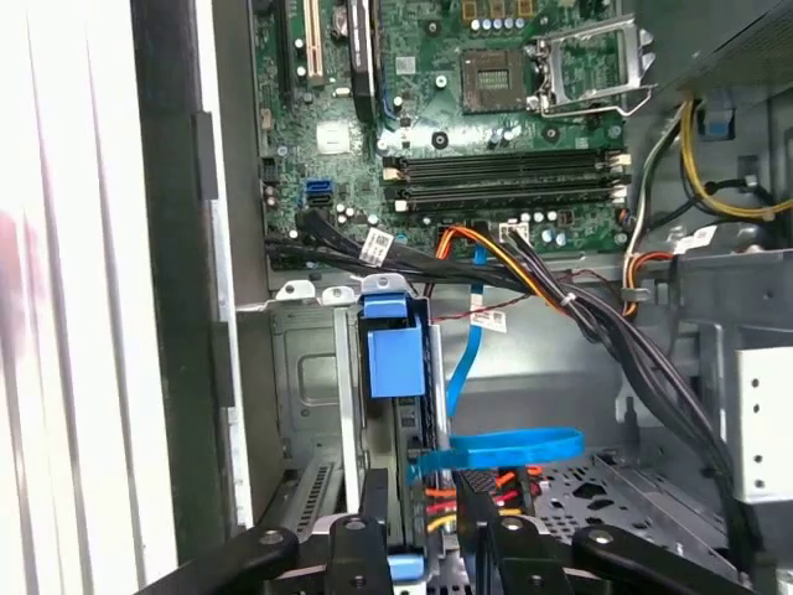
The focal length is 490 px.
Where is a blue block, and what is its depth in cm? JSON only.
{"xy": [394, 350], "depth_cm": 19.1}
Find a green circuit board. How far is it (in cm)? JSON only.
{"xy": [312, 135], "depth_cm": 32.7}
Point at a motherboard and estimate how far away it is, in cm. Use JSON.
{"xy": [405, 124], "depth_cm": 32.8}
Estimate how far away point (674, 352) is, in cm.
26.6
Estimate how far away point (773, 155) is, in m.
0.34
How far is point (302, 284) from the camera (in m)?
0.19
